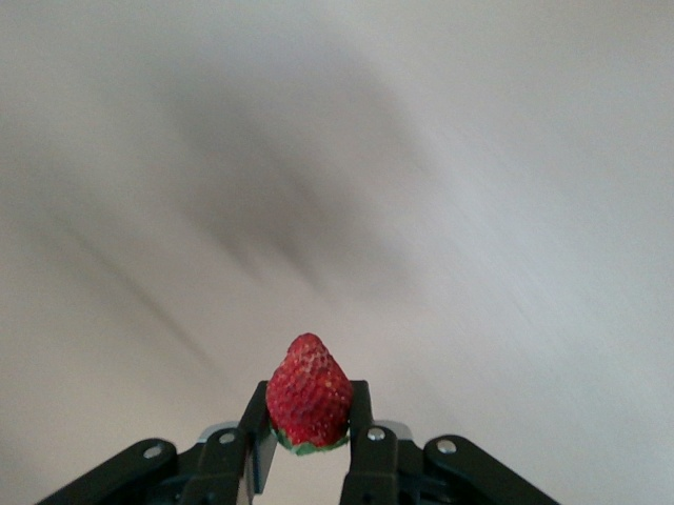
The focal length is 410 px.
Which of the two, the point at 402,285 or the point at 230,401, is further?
the point at 230,401

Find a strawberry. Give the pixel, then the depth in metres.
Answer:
(308,397), 0.137 metres

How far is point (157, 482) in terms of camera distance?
0.103m

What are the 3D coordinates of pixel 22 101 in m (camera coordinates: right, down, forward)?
(-0.194, -0.094, 0.247)

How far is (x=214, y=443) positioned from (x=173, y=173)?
0.590ft

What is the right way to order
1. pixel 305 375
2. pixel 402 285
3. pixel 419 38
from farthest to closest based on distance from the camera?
pixel 402 285
pixel 419 38
pixel 305 375

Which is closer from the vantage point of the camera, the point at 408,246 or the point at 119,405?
the point at 408,246

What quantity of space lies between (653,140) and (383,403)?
217 millimetres

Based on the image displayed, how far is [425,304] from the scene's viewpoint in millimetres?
251

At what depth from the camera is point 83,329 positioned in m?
0.272

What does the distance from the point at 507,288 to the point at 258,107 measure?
181 mm

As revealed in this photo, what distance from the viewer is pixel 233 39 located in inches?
8.98

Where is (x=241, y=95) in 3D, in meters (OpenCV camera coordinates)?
(-0.057, -0.092, 0.235)

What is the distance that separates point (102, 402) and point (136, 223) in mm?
135

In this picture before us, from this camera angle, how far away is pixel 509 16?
210 millimetres

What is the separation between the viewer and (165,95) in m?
0.239

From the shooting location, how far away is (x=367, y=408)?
136mm

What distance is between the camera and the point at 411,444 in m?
0.122
